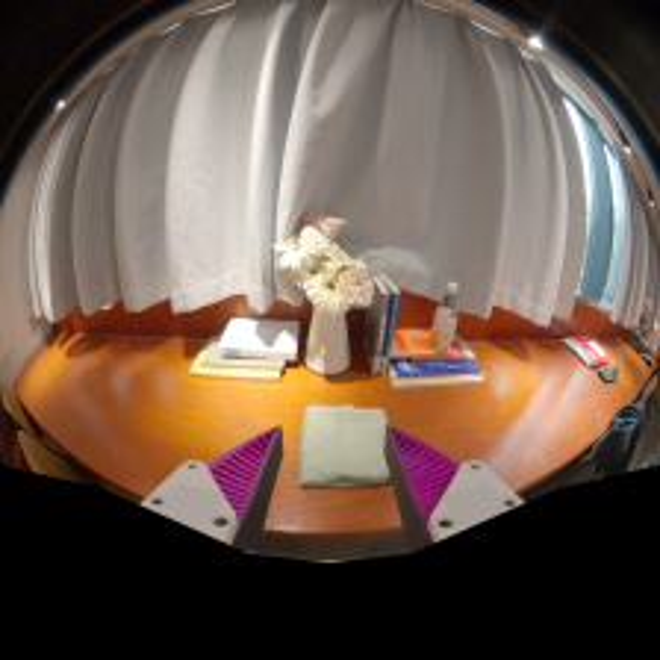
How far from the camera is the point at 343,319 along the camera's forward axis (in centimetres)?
67.4

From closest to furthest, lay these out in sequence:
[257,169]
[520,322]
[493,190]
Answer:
[257,169]
[493,190]
[520,322]

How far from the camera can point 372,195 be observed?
0.640m

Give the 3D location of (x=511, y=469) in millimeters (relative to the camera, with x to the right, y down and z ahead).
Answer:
(396, 309, 389)

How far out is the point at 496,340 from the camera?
88.2 cm

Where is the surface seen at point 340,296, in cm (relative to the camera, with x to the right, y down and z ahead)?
(2.1, -7.0, 54.3)

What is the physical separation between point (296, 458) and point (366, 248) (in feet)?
1.914

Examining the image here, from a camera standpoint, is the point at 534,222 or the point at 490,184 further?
the point at 534,222

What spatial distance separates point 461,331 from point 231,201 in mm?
875

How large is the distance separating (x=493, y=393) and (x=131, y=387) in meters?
1.070

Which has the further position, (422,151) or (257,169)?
(422,151)

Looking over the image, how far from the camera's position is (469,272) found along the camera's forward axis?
2.167 ft

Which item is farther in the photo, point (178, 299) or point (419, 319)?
point (419, 319)

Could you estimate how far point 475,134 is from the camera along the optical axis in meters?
0.473

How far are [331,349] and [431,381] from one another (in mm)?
291

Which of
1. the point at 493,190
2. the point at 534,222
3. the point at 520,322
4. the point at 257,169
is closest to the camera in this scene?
the point at 257,169

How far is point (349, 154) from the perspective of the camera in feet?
1.917

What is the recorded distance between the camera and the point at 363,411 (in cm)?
57.3

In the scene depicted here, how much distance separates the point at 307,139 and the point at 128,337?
99.3 centimetres

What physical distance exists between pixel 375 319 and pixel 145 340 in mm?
856

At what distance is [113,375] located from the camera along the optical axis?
61.6cm

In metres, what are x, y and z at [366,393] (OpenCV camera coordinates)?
(0.092, 0.163, 0.640)

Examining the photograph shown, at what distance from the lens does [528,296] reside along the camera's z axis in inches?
26.64
